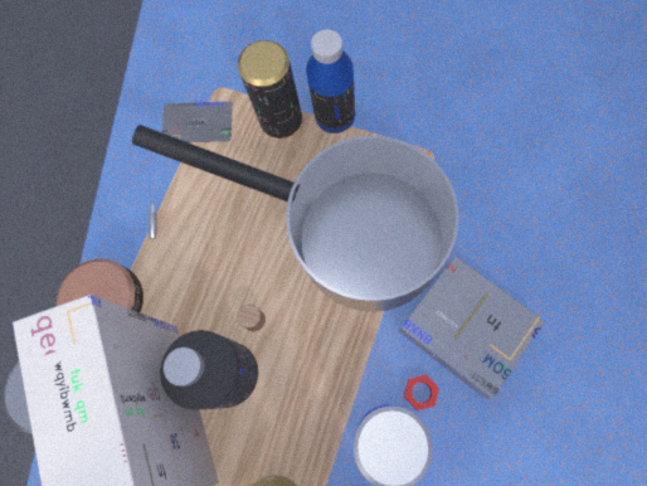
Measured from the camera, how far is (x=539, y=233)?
25.94 inches

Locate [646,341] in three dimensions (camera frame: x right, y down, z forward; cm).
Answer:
(34.3, 10.5, 62.1)

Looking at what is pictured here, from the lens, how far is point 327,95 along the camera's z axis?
615mm

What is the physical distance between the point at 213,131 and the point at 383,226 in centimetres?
23.9

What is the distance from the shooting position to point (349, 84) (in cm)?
61.5

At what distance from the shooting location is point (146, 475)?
446 millimetres

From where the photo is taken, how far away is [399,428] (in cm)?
50.3

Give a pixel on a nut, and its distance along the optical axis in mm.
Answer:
(432, 389), 609 mm

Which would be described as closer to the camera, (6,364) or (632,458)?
(632,458)

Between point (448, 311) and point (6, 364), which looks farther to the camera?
point (6, 364)

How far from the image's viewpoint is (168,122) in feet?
2.381

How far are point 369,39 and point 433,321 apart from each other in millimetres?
368

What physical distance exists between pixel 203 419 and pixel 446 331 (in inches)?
10.66

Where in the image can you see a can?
(392, 447)

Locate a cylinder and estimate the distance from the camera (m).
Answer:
(251, 317), 0.623 m

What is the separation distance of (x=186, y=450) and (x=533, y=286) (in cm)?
39.3

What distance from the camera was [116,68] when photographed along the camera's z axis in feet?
5.813

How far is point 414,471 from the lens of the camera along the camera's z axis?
494 millimetres

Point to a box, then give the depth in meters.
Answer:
[107,422], 0.431 meters

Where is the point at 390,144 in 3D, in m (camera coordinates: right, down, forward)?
(0.070, -0.103, 0.605)
